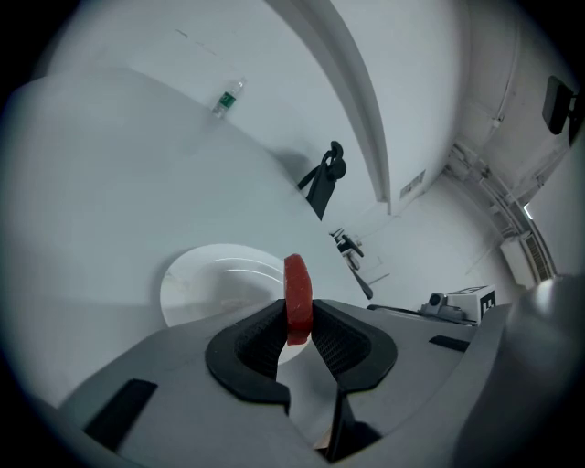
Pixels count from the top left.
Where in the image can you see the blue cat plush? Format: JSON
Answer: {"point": null}
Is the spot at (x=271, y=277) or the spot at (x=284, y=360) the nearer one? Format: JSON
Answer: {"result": "spot at (x=284, y=360)"}
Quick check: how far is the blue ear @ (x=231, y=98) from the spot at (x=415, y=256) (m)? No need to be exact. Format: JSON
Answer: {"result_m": null}
